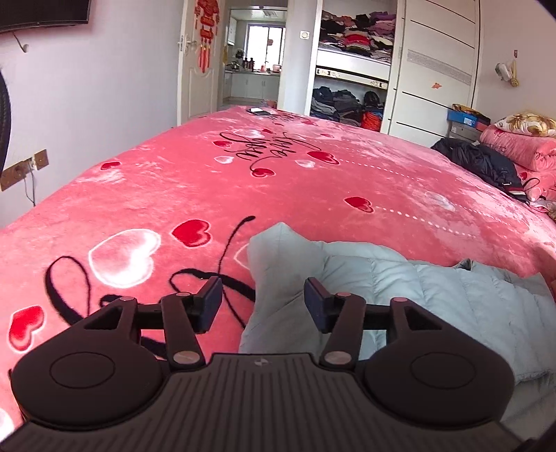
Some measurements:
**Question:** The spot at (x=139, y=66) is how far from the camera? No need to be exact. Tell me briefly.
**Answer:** 142 centimetres.

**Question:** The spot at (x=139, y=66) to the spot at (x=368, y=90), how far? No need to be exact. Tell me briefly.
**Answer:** Around 197 centimetres, point to point.

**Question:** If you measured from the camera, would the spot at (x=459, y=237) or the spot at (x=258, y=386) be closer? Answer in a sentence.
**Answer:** The closer one is the spot at (x=258, y=386).

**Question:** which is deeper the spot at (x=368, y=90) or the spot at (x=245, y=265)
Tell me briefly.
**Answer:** The spot at (x=368, y=90).

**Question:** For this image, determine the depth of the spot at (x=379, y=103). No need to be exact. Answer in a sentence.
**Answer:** The spot at (x=379, y=103) sits about 204 centimetres away.

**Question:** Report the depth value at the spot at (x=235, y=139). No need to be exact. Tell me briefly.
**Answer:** 66 centimetres from the camera.

